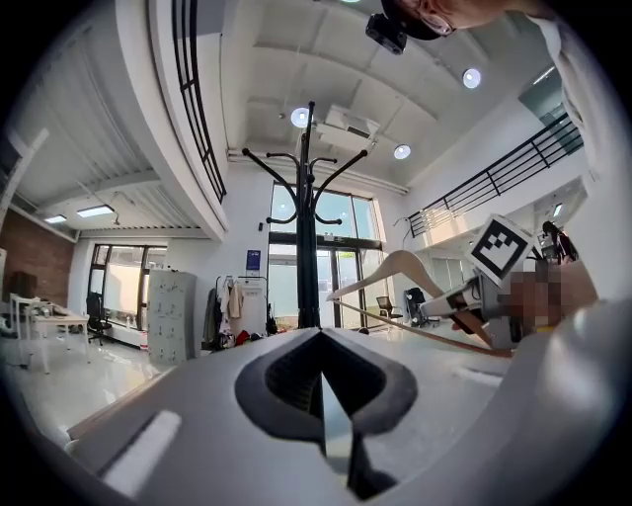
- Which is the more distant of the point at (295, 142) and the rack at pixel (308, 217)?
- The point at (295, 142).
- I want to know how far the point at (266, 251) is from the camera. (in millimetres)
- About 3215 mm.
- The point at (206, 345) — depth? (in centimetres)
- About 217.6 cm.
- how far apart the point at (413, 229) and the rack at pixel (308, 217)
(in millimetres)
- About 5422 mm.
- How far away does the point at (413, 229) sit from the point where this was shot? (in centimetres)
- About 462.6 cm.
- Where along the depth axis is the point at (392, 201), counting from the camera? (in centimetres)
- About 495.3 cm.
